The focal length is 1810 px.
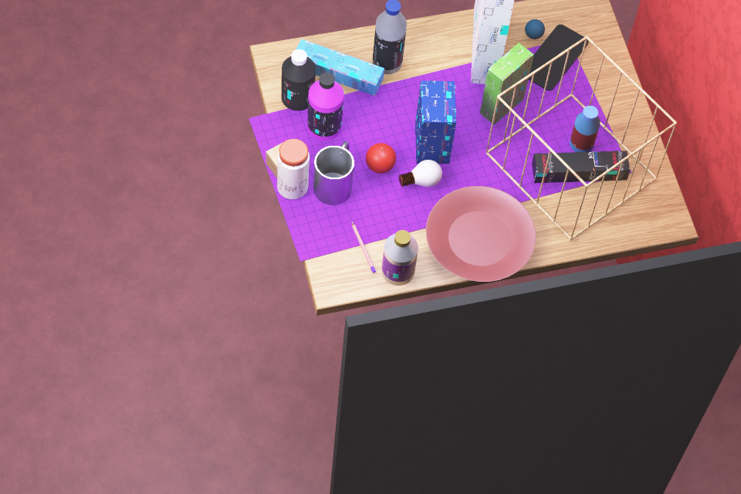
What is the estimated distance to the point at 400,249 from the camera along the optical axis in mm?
3383

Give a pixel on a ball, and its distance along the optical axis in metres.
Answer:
[535,28], 3.745 metres

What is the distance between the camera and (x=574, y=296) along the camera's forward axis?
3.10 meters

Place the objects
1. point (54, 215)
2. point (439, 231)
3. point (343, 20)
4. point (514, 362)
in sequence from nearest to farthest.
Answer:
1. point (514, 362)
2. point (439, 231)
3. point (54, 215)
4. point (343, 20)

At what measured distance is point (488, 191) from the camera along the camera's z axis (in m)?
3.56

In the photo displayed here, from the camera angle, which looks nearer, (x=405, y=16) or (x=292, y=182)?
(x=292, y=182)

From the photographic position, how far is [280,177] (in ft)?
11.48

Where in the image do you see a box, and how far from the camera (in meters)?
(504, 79), 3.530 meters

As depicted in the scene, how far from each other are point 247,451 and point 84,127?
3.221ft

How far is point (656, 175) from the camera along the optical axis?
3.61 metres

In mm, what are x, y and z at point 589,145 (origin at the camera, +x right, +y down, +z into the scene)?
(437, -203, 3618)

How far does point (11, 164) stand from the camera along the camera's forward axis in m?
4.53

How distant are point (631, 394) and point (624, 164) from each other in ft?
1.49

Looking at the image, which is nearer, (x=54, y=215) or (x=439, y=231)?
(x=439, y=231)

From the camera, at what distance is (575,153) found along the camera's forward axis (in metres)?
3.60

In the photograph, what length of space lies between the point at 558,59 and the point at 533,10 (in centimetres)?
13.8

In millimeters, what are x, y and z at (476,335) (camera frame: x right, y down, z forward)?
(185, 154, 3149)

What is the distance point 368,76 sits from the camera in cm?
366.1

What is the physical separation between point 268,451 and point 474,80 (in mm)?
1042
